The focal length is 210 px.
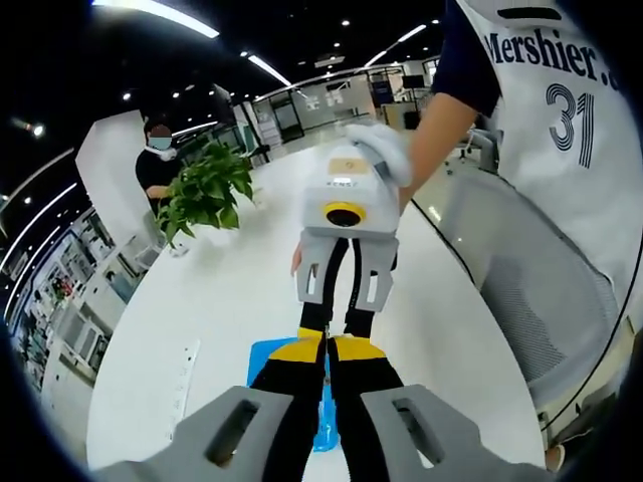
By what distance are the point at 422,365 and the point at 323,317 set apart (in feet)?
0.635

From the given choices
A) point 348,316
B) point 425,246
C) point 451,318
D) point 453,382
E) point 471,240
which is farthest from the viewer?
point 425,246

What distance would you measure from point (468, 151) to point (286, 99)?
516.5 cm

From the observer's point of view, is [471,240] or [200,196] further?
[200,196]

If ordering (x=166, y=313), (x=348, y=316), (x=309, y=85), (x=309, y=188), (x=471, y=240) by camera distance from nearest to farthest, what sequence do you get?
(x=309, y=188)
(x=348, y=316)
(x=471, y=240)
(x=166, y=313)
(x=309, y=85)

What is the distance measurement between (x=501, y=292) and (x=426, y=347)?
0.580ft

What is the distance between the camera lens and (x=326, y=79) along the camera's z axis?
4.694 metres

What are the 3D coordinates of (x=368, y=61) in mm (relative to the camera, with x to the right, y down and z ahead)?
(1192, -4982, 4182)

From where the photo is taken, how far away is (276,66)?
3.590 m

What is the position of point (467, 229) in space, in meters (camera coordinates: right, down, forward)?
(0.295, -0.026, 0.367)

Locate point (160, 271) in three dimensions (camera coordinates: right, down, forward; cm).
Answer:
(-73.0, 13.1, 72.6)

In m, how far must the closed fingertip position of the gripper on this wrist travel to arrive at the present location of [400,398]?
0.069

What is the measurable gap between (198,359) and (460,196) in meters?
0.648

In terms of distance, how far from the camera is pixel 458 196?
37.5 centimetres

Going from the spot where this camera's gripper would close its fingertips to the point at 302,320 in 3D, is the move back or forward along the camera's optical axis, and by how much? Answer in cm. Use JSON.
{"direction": "forward", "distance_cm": 4.9}

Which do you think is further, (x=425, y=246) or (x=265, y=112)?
(x=265, y=112)

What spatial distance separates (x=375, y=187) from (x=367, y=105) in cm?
645.9

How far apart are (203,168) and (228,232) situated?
0.959 feet

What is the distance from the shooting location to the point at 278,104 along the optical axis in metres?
5.130

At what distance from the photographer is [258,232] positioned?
2.293 feet

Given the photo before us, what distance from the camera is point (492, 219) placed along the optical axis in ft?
1.002

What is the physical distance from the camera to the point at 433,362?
235mm

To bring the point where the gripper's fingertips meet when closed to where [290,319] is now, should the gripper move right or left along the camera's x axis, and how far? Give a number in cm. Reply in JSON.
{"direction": "left", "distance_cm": 6.8}

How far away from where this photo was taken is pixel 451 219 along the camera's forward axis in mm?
405

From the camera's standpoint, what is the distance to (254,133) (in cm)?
162.2

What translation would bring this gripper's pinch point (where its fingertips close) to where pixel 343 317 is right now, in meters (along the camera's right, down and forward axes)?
(0.028, 0.072, 0.234)

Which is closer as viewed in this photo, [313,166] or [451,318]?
[451,318]
